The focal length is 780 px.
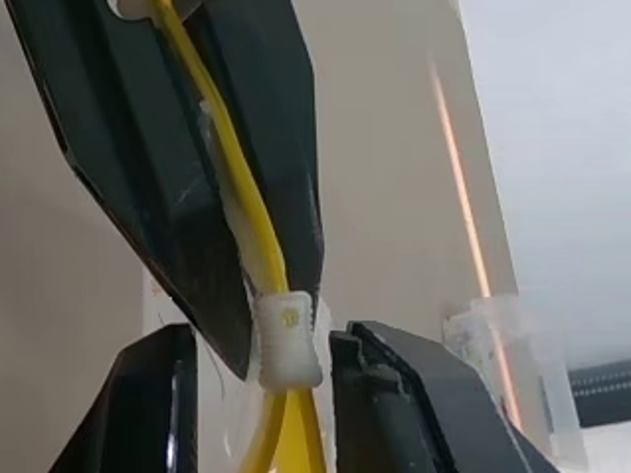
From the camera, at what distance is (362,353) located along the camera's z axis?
8.6 cm

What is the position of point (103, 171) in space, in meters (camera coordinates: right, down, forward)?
(-0.027, -0.008, 0.097)

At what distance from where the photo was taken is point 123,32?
97 mm

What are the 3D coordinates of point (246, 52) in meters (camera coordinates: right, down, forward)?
(-0.009, -0.025, 0.105)

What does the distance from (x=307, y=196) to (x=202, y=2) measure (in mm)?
30

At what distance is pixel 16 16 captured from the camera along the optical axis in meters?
0.096

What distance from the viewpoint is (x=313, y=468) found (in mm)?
98

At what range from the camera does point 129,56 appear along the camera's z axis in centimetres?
9.7

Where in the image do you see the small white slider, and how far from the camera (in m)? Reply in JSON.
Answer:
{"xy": [283, 341], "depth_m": 0.097}

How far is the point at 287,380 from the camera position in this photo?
94mm

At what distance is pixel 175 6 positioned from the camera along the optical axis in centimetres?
10.8

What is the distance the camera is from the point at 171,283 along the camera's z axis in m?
0.101

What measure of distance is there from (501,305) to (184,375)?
0.421m

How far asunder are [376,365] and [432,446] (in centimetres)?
1.4

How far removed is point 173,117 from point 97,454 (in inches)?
1.82
